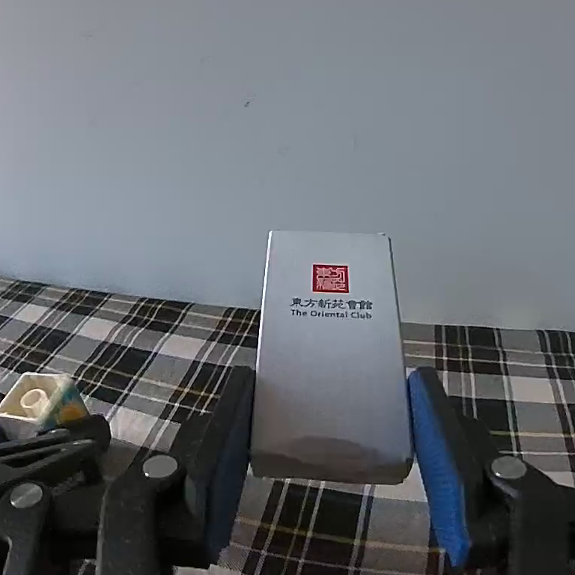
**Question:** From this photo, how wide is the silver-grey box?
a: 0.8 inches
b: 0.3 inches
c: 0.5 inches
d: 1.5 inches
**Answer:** d

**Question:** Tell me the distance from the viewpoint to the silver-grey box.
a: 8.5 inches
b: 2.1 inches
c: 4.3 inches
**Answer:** c

